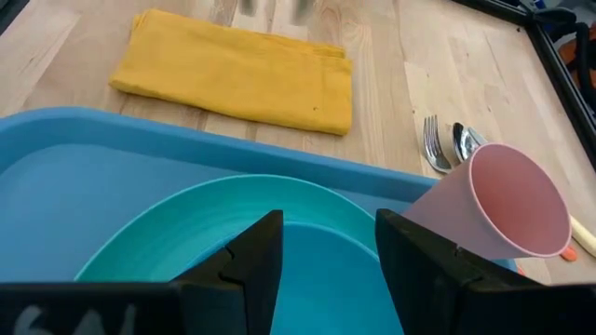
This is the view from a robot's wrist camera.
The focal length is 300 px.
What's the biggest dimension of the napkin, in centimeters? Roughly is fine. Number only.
23
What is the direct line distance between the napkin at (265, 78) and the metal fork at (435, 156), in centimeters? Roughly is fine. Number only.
21
